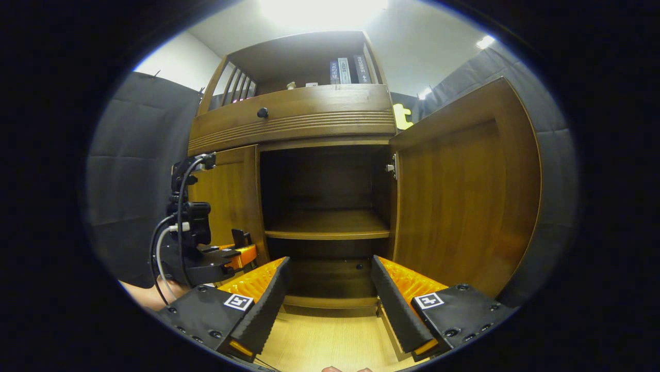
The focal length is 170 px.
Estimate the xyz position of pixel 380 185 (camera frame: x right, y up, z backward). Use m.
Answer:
(0.149, 0.017, -0.486)

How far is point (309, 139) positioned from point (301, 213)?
0.34 meters

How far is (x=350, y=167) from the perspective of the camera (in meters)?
0.69

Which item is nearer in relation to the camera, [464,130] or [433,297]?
[433,297]

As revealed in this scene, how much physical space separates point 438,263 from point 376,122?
0.30 meters

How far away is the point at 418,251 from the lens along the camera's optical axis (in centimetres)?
22.7

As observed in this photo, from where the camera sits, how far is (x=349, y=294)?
466 millimetres

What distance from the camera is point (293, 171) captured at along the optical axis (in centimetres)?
69.6

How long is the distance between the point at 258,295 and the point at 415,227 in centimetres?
25.0

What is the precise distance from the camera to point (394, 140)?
28.8cm

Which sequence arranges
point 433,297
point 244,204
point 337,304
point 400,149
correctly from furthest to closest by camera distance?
point 337,304 > point 244,204 > point 400,149 > point 433,297

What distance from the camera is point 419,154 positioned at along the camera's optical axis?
0.22m

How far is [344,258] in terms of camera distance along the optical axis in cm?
76.8

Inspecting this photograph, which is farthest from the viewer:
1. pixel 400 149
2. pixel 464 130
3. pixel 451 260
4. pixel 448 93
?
pixel 448 93

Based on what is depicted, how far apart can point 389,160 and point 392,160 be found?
2.7cm

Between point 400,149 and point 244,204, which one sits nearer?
point 400,149

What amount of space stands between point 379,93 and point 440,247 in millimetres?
358

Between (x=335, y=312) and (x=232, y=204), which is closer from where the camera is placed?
(x=232, y=204)

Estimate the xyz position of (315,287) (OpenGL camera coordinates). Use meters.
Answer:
(-0.056, -0.409, -0.516)

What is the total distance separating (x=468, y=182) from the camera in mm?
120

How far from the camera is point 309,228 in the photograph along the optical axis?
16.21 inches

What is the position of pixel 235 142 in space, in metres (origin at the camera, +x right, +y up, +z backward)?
(-0.226, 0.128, -0.332)

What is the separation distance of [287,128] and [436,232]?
0.34 metres
